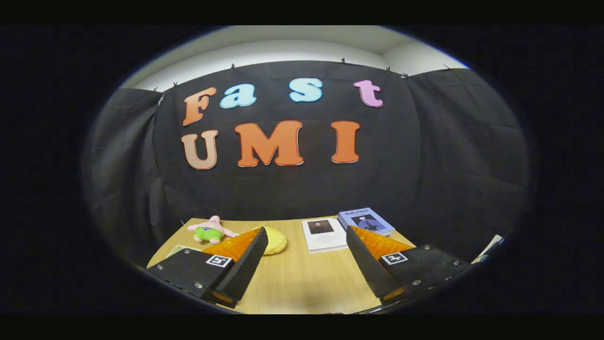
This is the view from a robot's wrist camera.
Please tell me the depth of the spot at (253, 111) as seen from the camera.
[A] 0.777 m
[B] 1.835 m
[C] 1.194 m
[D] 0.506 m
A
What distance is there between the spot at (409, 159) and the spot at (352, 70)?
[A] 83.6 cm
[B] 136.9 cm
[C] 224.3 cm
A
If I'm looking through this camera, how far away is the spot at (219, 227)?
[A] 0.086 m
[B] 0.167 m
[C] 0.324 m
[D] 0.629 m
D
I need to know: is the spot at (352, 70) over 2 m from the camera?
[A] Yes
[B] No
B
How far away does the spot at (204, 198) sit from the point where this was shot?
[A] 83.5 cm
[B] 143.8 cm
A
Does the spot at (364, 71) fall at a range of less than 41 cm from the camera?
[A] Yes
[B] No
B
